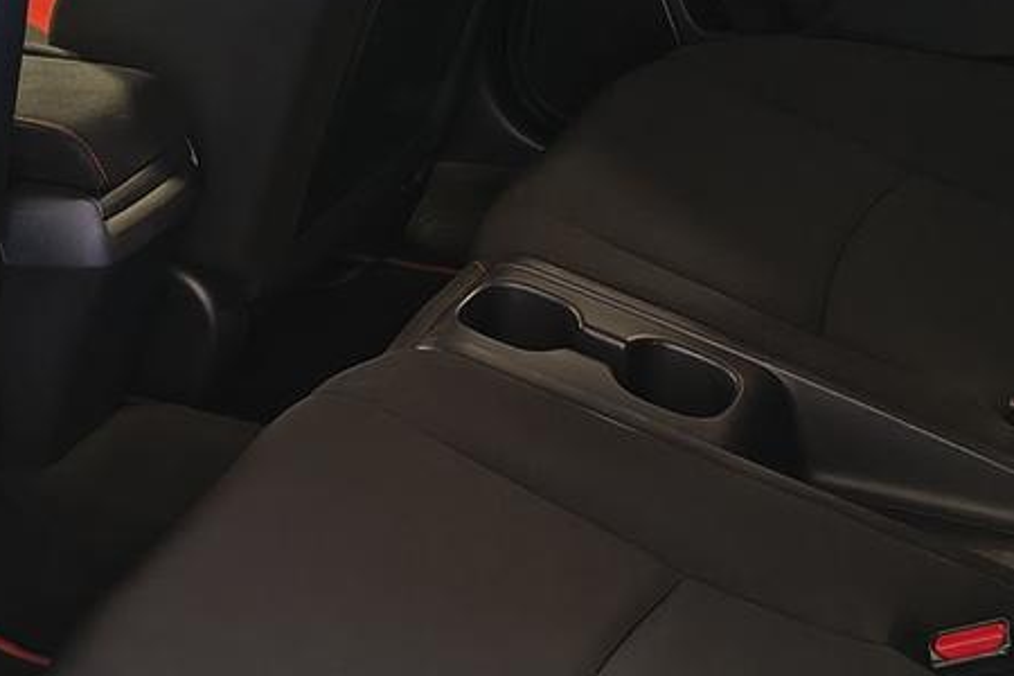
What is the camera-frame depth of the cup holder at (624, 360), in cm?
127.0
